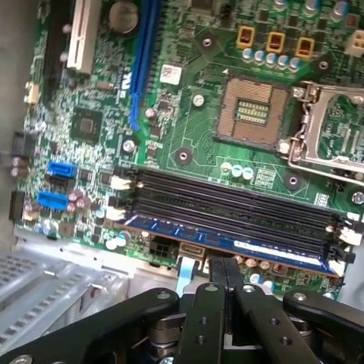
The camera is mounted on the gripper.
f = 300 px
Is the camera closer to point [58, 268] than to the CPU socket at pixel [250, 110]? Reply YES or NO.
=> NO
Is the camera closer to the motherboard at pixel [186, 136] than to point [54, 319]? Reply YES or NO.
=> NO
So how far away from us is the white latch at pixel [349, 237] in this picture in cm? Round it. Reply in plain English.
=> That's 18 cm.
